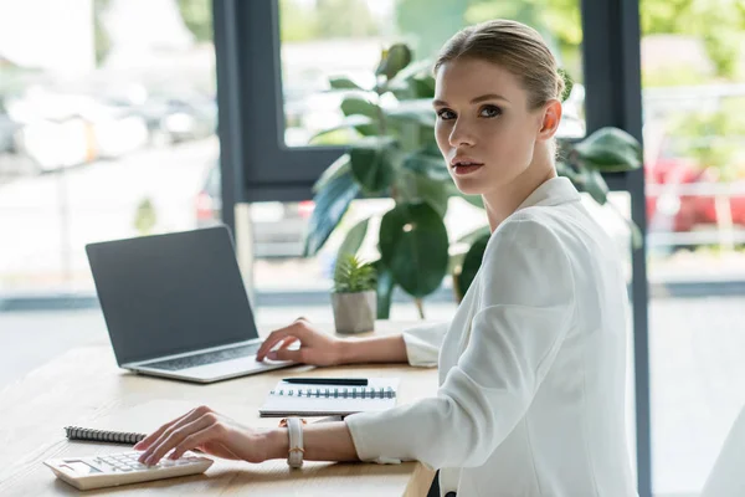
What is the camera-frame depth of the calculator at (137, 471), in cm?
193.0
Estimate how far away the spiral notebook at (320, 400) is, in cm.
222.9
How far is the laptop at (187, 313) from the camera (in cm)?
261.6
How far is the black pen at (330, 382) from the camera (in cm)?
231.9
